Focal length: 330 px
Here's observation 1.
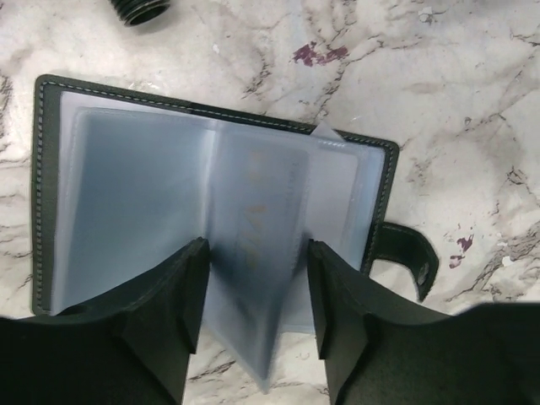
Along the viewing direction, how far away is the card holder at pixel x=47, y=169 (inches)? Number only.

5.4

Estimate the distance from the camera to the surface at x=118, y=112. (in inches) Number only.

4.9

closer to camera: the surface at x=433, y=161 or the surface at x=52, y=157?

surface at x=52, y=157

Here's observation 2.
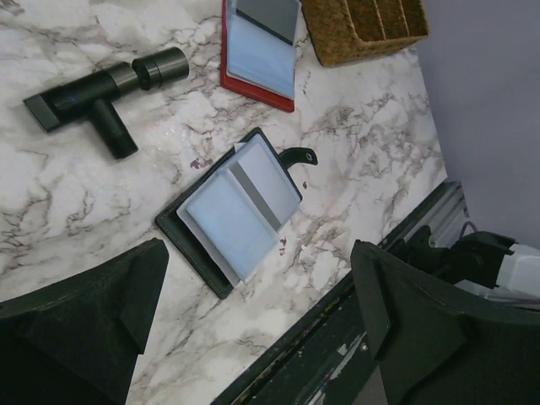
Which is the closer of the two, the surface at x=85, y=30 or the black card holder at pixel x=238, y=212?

surface at x=85, y=30

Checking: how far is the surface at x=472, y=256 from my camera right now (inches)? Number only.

18.1

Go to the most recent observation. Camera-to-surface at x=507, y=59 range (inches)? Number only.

24.0

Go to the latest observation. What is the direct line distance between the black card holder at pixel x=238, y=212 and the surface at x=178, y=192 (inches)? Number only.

2.4

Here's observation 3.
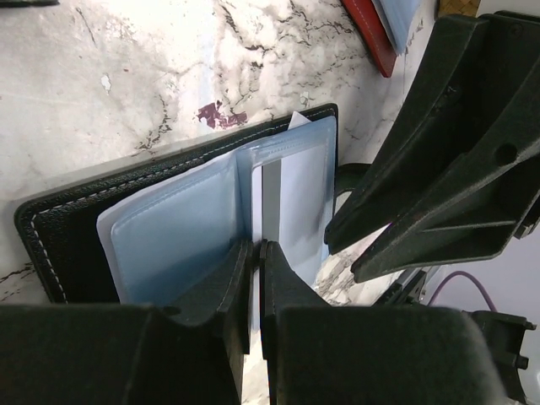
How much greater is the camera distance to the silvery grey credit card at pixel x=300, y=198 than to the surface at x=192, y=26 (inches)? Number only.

2.3

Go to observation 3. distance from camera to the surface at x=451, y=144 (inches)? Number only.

6.7

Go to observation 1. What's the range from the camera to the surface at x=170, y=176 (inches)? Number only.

5.4

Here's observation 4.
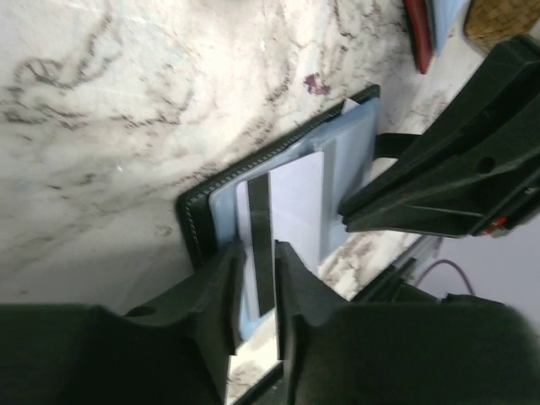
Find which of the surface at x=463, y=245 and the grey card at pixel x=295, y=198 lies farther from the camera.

surface at x=463, y=245

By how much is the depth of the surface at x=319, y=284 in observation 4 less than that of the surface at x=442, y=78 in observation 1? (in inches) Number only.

2.7

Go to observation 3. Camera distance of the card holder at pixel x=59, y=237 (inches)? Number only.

3.6

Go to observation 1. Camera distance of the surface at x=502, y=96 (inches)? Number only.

6.7

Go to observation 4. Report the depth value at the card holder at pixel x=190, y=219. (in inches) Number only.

4.9

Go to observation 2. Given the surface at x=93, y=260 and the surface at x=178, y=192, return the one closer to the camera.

surface at x=93, y=260

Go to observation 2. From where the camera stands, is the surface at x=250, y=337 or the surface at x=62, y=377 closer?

surface at x=62, y=377

